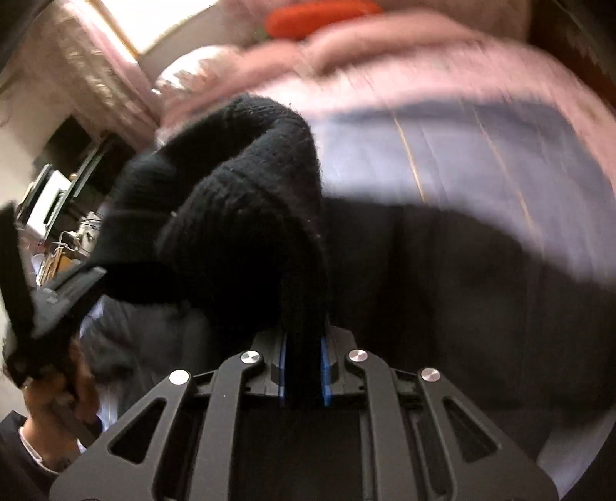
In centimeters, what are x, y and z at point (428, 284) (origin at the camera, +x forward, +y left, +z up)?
(20.6, -11.9, -3.2)

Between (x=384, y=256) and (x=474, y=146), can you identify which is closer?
(x=384, y=256)

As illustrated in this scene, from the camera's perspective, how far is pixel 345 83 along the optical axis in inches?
20.15

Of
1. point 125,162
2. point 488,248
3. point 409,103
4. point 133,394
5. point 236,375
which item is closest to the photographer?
point 236,375

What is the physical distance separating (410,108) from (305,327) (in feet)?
1.572

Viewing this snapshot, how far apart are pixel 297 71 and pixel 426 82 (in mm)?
435

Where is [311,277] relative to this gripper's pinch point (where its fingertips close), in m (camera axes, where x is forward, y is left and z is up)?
(-0.047, -0.001, 0.028)

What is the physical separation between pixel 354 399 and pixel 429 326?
0.160 meters

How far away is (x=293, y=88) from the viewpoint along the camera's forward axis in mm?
595

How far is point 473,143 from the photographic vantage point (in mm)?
300

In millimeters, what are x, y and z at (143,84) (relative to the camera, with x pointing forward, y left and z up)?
(849, 917, 941)

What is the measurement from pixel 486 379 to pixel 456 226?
0.513 feet

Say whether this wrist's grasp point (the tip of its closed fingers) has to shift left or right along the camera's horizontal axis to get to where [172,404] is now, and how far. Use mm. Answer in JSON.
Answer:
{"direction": "left", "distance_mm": 39}

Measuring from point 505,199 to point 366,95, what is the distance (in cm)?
38.3

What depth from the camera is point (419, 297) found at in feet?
0.676

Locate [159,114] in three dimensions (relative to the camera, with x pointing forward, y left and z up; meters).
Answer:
(1.049, 0.883, 0.826)

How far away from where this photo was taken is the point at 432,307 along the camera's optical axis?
0.641 feet

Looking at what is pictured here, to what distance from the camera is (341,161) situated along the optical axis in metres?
0.385

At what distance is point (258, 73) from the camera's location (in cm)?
65.4

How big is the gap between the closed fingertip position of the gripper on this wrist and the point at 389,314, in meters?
0.117

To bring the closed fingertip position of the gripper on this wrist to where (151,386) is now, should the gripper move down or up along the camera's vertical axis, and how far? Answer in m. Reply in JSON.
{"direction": "down", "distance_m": 0.171}

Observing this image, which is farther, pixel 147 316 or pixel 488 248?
pixel 147 316

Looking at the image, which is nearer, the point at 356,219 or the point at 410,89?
the point at 356,219

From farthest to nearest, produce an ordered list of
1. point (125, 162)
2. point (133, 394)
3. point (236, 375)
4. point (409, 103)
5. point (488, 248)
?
1. point (125, 162)
2. point (409, 103)
3. point (133, 394)
4. point (488, 248)
5. point (236, 375)

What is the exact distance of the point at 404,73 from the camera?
46.0cm

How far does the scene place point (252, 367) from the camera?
7.2 cm

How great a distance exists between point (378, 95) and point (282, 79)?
409 millimetres
